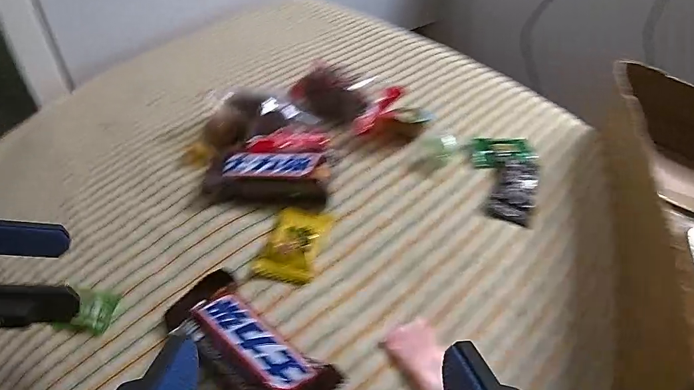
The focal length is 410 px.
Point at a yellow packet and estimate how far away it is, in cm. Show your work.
Location: (289, 252)
Opposite edges: (269, 237), (316, 253)
Span in pixels = sqrt((316 - 269)**2 + (253 - 237)**2) = 50 px
Physical span ~ 2.5 cm
Depth = focal length * physical span / span in pixels = 410 * 2.5 / 50 = 20.5 cm
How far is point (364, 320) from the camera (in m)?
0.187
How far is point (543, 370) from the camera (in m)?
0.163
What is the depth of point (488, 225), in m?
0.216
